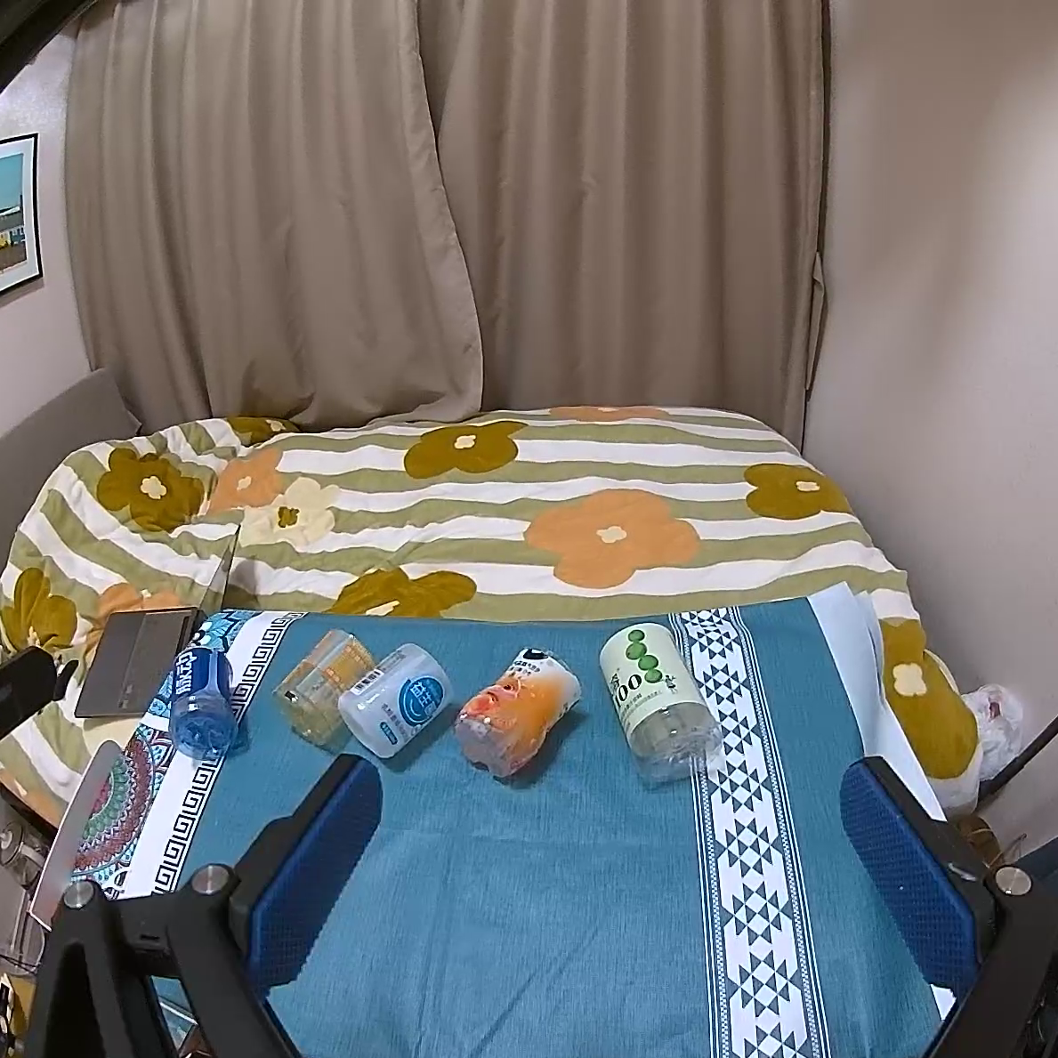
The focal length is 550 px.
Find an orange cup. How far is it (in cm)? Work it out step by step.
Location: (517, 708)
Opposite edges: (473, 763), (558, 660)
Apparent span = √((558 − 473)² + (763 − 660)²) = 134 px
Real span ≈ 9.5 cm
Depth = focal length × real span ÷ apparent span = 550 × 9.5 ÷ 134 = 39.0 cm
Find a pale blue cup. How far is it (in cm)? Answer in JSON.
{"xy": [397, 699], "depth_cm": 36.3}
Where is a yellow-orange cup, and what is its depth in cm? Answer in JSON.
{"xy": [326, 682], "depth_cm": 37.4}
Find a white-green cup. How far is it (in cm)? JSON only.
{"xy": [655, 699], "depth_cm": 35.8}
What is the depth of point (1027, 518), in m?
0.64
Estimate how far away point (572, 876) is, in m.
0.32
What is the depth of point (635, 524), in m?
0.94
